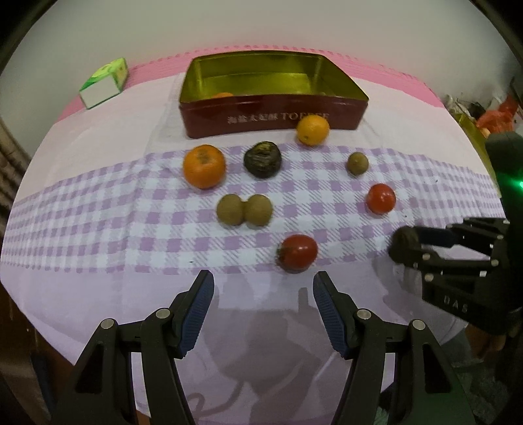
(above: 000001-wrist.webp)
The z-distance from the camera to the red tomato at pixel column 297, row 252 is 142 mm.
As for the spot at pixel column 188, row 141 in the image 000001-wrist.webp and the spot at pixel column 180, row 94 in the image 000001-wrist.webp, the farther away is the spot at pixel column 188, row 141 in the image 000001-wrist.webp.
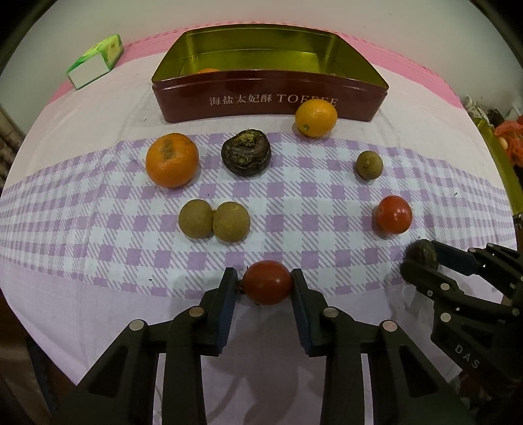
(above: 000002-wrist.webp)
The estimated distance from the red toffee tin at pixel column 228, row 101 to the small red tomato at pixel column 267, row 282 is 153 mm.
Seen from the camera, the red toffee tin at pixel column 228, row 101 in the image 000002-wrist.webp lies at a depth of 157 mm.
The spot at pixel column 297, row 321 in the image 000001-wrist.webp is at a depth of 141 mm.
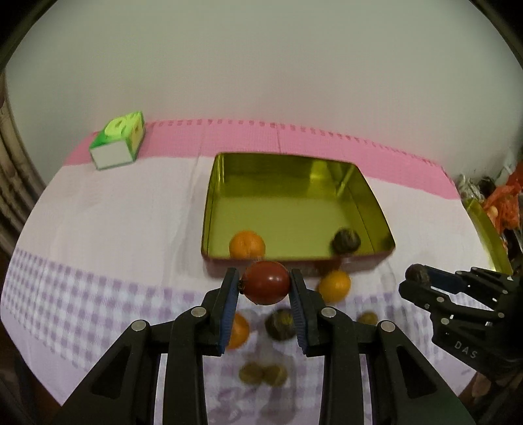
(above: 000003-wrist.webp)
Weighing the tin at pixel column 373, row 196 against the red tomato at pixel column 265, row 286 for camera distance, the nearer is the red tomato.
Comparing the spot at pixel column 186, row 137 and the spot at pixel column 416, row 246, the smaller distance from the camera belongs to the spot at pixel column 416, row 246.
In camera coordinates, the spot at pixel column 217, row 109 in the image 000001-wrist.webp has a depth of 187 mm.
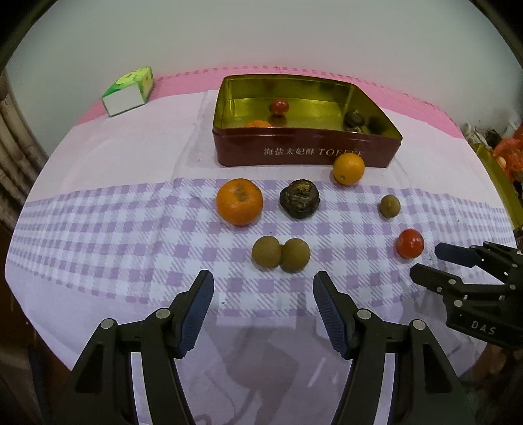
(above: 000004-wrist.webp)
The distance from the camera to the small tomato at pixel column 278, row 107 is 261 mm.
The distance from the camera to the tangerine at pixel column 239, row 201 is 163 mm.
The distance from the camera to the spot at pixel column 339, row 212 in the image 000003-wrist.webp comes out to 306 mm.
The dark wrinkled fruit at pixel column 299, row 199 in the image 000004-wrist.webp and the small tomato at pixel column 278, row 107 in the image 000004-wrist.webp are 170 mm apart.
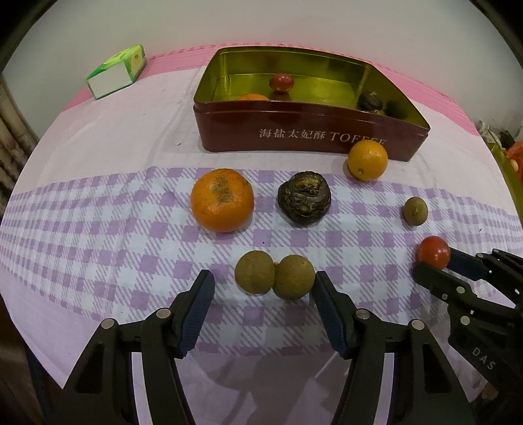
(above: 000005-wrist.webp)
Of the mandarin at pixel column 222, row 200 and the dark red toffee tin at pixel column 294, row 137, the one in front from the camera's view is the mandarin.
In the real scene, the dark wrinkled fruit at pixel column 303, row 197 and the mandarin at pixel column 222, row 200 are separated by 51 mm, point to point.
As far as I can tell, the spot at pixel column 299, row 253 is 133 mm from the camera.
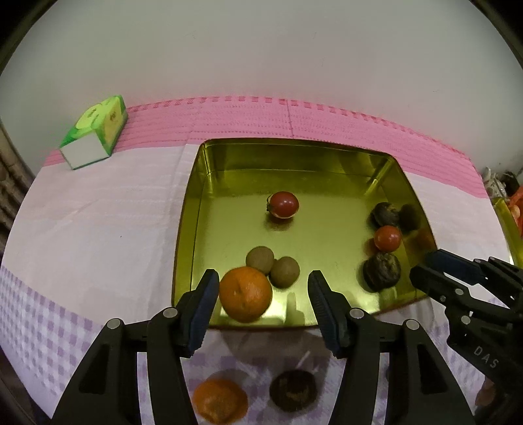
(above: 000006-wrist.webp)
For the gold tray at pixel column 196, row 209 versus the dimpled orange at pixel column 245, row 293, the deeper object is the gold tray.
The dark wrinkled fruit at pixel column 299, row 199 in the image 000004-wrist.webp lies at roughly 178 mm from the camera.
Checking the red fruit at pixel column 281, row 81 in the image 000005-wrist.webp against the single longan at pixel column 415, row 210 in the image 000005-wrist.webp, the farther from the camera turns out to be the red fruit.
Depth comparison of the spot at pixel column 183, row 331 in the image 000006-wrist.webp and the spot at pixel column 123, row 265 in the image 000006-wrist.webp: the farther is the spot at pixel column 123, row 265 in the image 000006-wrist.webp.
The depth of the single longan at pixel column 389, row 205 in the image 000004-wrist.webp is 181 mm.
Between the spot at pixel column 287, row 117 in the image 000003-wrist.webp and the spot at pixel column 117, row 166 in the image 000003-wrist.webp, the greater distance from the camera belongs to the spot at pixel column 287, row 117 in the image 000003-wrist.webp.
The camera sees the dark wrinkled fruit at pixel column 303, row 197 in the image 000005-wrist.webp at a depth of 128 mm.
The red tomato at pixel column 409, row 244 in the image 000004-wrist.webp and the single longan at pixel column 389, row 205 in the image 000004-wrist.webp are 46 mm apart.
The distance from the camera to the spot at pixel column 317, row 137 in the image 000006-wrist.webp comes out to 287 mm.
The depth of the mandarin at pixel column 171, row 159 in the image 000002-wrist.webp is 120 mm.
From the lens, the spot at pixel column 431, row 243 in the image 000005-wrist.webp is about 119 mm away.
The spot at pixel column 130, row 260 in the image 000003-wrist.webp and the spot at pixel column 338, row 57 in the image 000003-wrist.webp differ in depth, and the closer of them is the spot at pixel column 130, row 260 in the image 000003-wrist.webp.
